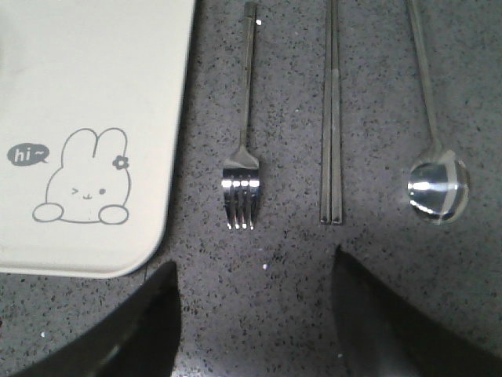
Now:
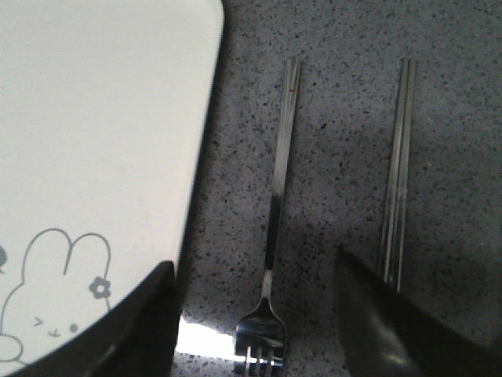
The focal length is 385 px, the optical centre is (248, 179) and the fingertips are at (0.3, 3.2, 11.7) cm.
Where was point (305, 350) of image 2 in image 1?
[276, 185]
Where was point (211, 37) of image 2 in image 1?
out of view
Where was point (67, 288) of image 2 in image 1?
[95, 166]
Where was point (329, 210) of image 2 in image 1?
[285, 93]
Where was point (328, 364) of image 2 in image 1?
[294, 192]
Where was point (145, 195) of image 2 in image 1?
[149, 99]
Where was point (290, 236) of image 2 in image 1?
[258, 114]
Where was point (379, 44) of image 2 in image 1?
out of view
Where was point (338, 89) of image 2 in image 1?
[284, 17]
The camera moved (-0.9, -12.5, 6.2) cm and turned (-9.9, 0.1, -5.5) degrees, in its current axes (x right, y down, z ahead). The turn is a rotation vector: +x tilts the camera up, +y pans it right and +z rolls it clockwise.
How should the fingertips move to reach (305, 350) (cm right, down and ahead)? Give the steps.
Match in image 1: (276, 185)
Lens distortion: small
Corrected for the turn = (276, 185) rotated by (9.9, -0.1, 5.5) degrees = (278, 121)
Disparity in y = 121 - 350 = -229 px
Pixels from centre = 121 - 179 = -58 px
Depth = (focal length * move down - pixels from centre * move ahead) / disparity = (385 * (-12.5) - (-58) * 6.2) / (-229) = (-4812.5 - (-359.6)) / (-229) = -4452.9 / (-229) = 19.4 cm
Right of the camera = (x - centre x) * depth / focal length = (305 - 248) * 19.4 / 385 = 2.9 cm
Down from the camera = (y - centre y) * depth / focal length = (350 - 179) * 19.4 / 385 = 8.6 cm
From the fingertips = (right, down, depth) - fingertips = (2.9, 8.6, 19.4) - (0.3, 3.2, 11.7) = (2.6, 5.4, 7.7) cm
Would closing now pinch that exact spot? no
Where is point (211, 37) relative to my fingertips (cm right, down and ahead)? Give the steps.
Match in image 1: out of view, so can't triangulate
Estimated depth: about 22.5 cm
Right of the camera = (x - centre x) * depth / focal length = (211 - 248) * 22.5 / 385 = -2.2 cm
Down from the camera = (y - centre y) * depth / focal length = (37 - 179) * 22.5 / 385 = -8.3 cm
From the fingertips = (right, down, depth) - fingertips = (-2.2, -8.3, 22.5) - (0.3, 3.2, 11.7) = (-2.5, -11.5, 10.8) cm
Would closing now pinch that exact spot? no
